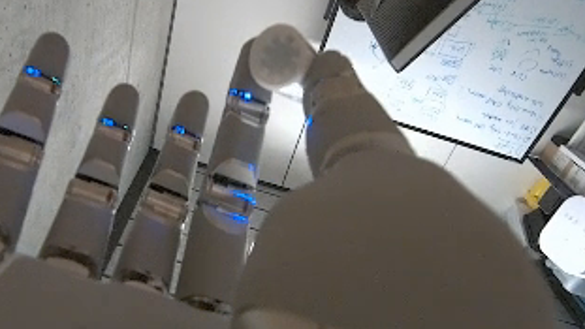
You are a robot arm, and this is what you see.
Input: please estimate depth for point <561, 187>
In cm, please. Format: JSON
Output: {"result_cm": 234.6}
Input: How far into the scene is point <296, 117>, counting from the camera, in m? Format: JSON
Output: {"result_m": 2.520}
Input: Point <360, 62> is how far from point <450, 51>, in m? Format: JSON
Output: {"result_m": 0.391}
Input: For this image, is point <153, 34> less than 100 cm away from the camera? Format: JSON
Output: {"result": false}
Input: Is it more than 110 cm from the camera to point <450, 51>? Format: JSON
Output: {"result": true}
